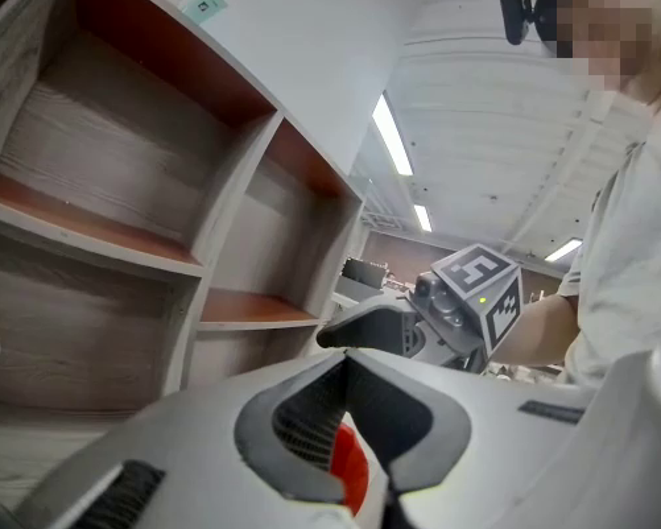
What's the camera's distance to point (351, 234)? Don't use digits.
Answer: Forty centimetres.
Give me the range from the camera to point (224, 187). Don't use digits.
Answer: Twenty centimetres.
Which object lies further away from the lens, point (511, 215) or point (484, 363)?
Answer: Point (511, 215).
Say whether point (482, 194) sits closer to the lens than point (479, 211) does. (Y/N)
Answer: Y.
Let me know the depth of point (424, 201). Don't use digits.
Answer: Three hundred forty-six centimetres.
Compute the norm of the vector from point (351, 234) to point (482, 194). Don't use digits.
Answer: Three hundred twenty-three centimetres.
Straight-line distance, point (479, 211) to point (484, 363)? Don't use digits.
Answer: Three hundred eighty-one centimetres.
I need the actual distance from point (424, 201) to point (224, 187), not the on-screen one. Don't use digits.
Answer: Three hundred ninety-three centimetres.
